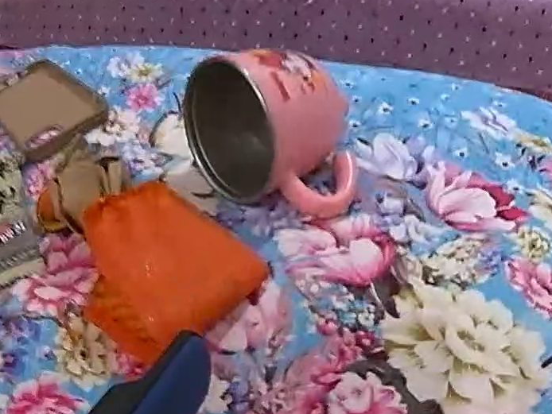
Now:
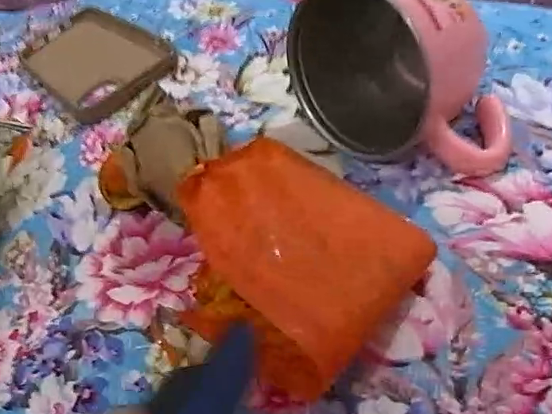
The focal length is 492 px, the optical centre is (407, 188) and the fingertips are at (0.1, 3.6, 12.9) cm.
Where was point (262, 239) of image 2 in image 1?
[140, 257]
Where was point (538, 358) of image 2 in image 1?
[335, 358]
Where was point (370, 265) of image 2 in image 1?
[216, 280]
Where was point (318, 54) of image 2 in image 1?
[206, 117]
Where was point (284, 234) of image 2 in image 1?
[157, 254]
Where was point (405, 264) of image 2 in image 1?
[243, 281]
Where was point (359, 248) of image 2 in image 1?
[210, 267]
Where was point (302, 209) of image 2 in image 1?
[174, 237]
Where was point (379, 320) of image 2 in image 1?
[218, 320]
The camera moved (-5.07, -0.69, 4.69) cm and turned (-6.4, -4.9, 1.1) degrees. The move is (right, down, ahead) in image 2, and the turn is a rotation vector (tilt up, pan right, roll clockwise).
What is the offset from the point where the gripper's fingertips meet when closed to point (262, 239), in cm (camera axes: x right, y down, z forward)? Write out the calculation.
Match in image 1: (140, 257)
Lens distortion: too large to triangulate
Depth by eye: about 13.7 cm
Right of the camera: about -4.2 cm
Down from the camera: about 1.5 cm
Offset = (right, down, depth) - fingertips = (-4.2, 1.5, 13.7) - (0.1, 3.6, 12.9) = (-4.3, -2.1, 0.8) cm
Between the fingers? no
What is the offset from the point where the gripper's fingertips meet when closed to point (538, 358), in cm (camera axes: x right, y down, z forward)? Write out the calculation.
Match in image 1: (335, 358)
Lens distortion: too large to triangulate
Depth by eye: about 14.0 cm
Right of the camera: about 4.0 cm
Down from the camera: about 5.2 cm
Offset = (right, down, depth) - fingertips = (4.0, 5.2, 14.0) - (0.1, 3.6, 12.9) = (3.9, 1.6, 1.1) cm
Between the fingers? maybe
